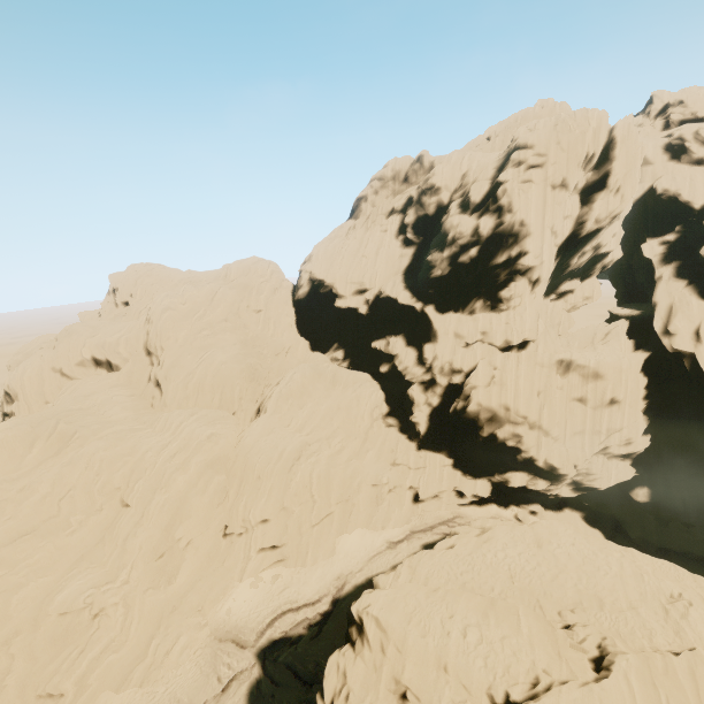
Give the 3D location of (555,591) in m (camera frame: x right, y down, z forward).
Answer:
(12.22, 14.49, 22.21)

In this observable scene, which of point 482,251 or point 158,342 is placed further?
point 158,342

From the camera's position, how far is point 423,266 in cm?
4373

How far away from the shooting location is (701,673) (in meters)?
15.7

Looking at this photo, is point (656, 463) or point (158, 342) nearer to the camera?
point (656, 463)

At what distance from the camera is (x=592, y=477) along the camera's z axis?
3721cm

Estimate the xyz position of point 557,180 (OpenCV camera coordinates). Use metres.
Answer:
(18.94, -15.90, 34.43)

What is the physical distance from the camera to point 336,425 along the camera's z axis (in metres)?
41.4

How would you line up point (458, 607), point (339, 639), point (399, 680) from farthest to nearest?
point (339, 639) → point (458, 607) → point (399, 680)

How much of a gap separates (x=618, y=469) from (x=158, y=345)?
52179 millimetres

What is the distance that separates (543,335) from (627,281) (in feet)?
65.6

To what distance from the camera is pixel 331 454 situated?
3788cm

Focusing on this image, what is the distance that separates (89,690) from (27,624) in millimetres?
6093

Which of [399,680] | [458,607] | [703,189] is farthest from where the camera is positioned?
[703,189]

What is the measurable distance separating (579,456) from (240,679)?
113 feet

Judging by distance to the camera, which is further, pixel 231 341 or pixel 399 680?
pixel 231 341

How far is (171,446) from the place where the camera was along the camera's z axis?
33487 mm

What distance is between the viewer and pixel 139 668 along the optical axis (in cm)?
2537

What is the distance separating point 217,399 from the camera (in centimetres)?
4156

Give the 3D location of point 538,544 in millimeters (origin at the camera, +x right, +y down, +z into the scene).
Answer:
(13446, 13915, 26577)

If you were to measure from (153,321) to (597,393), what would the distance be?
5034cm

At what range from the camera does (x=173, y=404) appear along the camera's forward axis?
4042cm

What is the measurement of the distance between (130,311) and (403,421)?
3996 centimetres
